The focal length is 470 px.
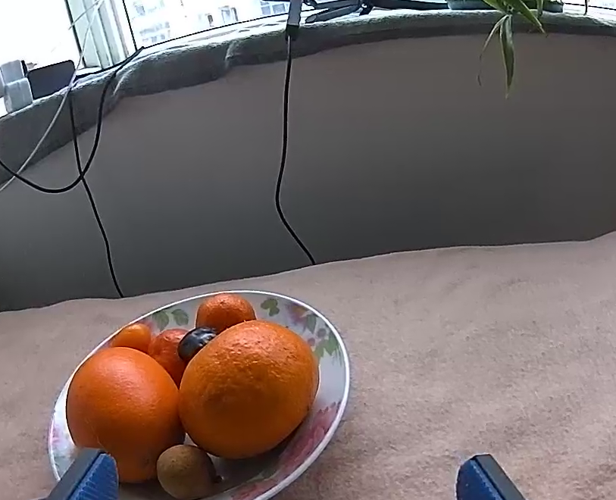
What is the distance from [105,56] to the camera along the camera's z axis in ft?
3.674

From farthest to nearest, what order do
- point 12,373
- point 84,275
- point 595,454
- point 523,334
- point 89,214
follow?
point 84,275 > point 89,214 > point 12,373 > point 523,334 > point 595,454

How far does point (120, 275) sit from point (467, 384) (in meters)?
0.453

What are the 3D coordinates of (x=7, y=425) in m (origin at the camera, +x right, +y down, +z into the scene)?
(-0.225, 0.123, 0.277)

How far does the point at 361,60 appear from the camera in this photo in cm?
44.5

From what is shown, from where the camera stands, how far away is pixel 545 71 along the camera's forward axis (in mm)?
435

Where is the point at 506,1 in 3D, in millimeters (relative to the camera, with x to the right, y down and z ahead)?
(161, -209, 318)

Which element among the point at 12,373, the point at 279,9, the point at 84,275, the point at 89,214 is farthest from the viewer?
the point at 279,9

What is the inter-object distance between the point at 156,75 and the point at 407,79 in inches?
10.13

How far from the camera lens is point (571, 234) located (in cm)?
52.2

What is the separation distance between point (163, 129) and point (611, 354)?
0.459 m

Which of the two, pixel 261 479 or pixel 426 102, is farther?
pixel 426 102

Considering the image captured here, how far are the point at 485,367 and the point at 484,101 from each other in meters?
0.314

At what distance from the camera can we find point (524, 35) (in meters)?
0.421

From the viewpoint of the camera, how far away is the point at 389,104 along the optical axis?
0.464 metres

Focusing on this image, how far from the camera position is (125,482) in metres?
0.209

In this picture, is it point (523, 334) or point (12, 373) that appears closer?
point (523, 334)

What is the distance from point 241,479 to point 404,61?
410mm

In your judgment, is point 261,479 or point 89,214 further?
point 89,214

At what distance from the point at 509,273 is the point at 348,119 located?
231 millimetres

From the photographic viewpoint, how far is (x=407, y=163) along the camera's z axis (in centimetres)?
49.1

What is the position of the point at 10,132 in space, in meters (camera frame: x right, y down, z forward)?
(-0.358, -0.160, 0.477)

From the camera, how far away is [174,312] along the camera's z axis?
31.6 cm
